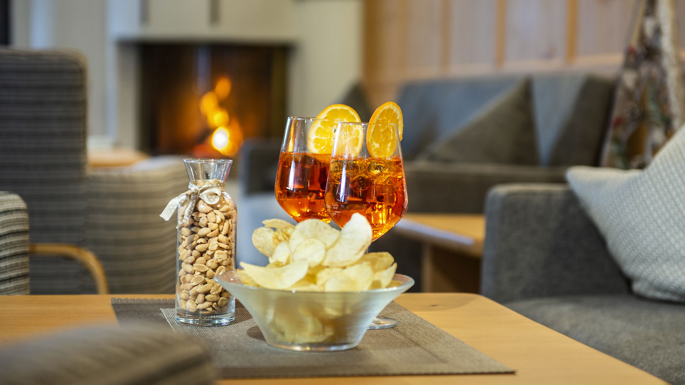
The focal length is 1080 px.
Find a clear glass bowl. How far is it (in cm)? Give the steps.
Pixel: (311, 314)
Opposite edges: (214, 278), (410, 286)
Size in pixels = sqrt((410 - 214)^2 + (286 - 278)^2) = 196 px
True size: about 18.7 cm
Depth = focal length * true size / size in pixels = 1080 * 18.7 / 196 = 103.0 cm
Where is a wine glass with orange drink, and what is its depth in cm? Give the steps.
Pixel: (368, 175)
Opposite edges: (370, 327), (376, 110)
Size in pixels = sqrt((376 - 370)^2 + (327 - 110)^2) = 217 px
True size: about 23.6 cm
Depth = focal length * true size / size in pixels = 1080 * 23.6 / 217 = 117.5 cm
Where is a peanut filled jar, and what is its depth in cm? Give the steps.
Pixel: (205, 244)
Opposite edges: (202, 324), (207, 159)
Size in pixels = sqrt((207 - 202)^2 + (324 - 159)^2) = 165 px
True size: about 17.5 cm
Depth = focal length * true size / size in pixels = 1080 * 17.5 / 165 = 114.5 cm
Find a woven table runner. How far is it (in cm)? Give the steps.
Pixel: (355, 361)
Opposite edges: (120, 323), (512, 372)
Size in pixels = sqrt((512 - 120)^2 + (372 - 323)^2) = 395 px
True size: about 38.2 cm
Depth = focal length * true size / size in pixels = 1080 * 38.2 / 395 = 104.4 cm
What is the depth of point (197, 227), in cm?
113.4
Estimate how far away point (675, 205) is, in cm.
168.4
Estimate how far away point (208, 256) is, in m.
1.139
